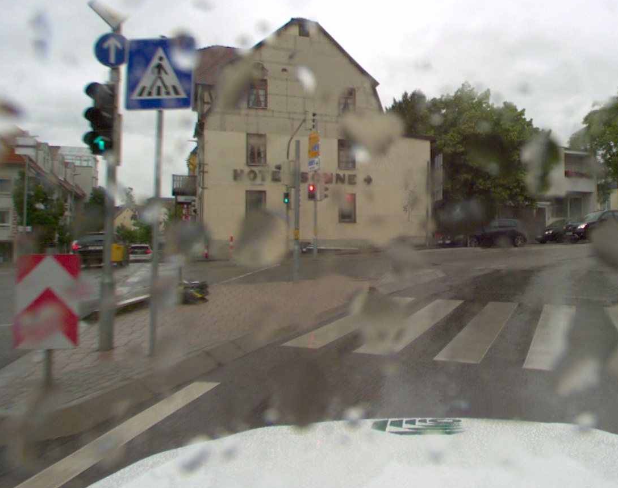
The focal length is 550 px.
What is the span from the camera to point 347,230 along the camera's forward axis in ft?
103

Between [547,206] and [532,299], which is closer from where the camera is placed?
[532,299]

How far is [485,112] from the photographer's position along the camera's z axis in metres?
35.0

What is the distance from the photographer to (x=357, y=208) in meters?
31.5

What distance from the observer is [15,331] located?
4.90 m

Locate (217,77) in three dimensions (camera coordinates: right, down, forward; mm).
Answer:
(-904, -1724, 5920)

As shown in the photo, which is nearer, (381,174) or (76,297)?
(76,297)

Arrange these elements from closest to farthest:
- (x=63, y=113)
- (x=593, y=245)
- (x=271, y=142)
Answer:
1. (x=63, y=113)
2. (x=593, y=245)
3. (x=271, y=142)

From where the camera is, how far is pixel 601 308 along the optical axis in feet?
26.5

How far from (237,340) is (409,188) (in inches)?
1063

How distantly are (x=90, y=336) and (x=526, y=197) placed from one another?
108ft

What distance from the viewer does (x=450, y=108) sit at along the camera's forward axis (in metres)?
34.4

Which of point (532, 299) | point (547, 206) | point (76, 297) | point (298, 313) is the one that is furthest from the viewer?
point (547, 206)

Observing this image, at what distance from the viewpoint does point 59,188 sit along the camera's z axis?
64131mm

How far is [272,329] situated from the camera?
7.63m

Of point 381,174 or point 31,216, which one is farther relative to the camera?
point 31,216

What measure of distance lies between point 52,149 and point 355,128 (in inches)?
2425

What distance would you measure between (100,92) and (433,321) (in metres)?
4.90

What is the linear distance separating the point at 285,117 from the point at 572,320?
25236 millimetres

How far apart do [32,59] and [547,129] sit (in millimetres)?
36031

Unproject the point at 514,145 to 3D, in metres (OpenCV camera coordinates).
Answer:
(14.24, -6.67, 35.75)

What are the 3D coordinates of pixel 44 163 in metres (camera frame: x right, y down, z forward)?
(-25.47, -8.12, 60.07)

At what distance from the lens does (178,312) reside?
568cm
